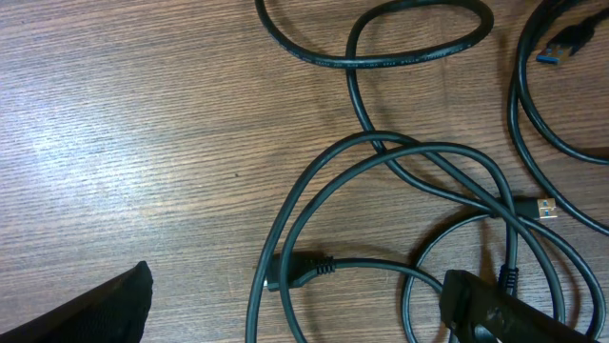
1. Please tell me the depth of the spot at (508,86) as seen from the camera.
7.9 in
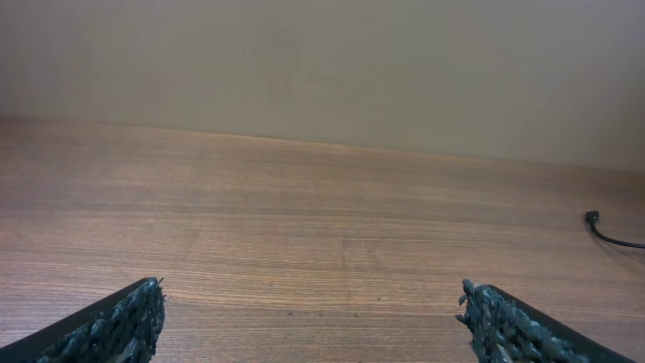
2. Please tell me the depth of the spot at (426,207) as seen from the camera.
18.8 in
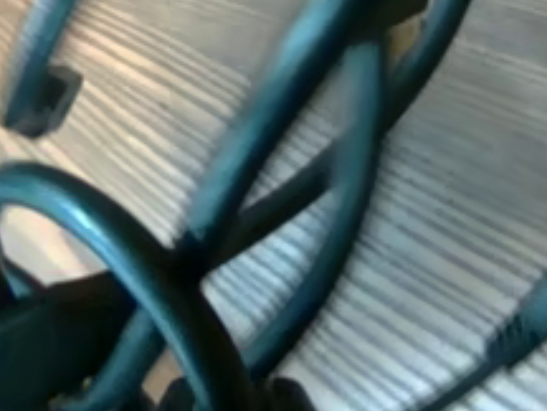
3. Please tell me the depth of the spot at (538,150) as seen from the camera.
9.7 in
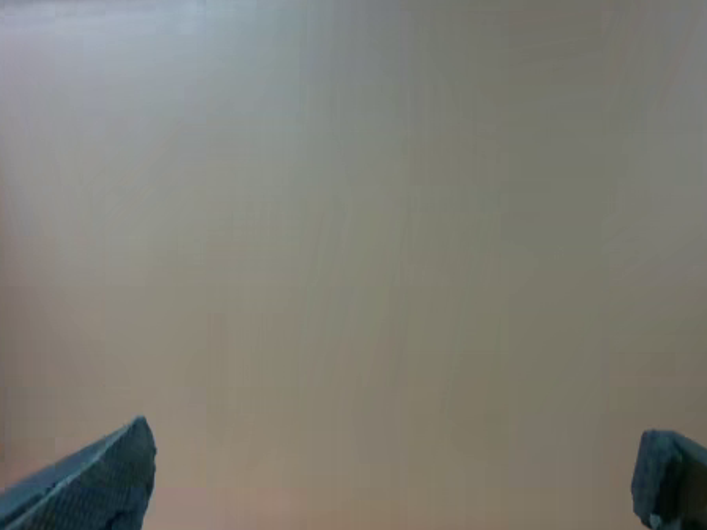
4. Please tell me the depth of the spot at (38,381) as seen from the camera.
33.4 in
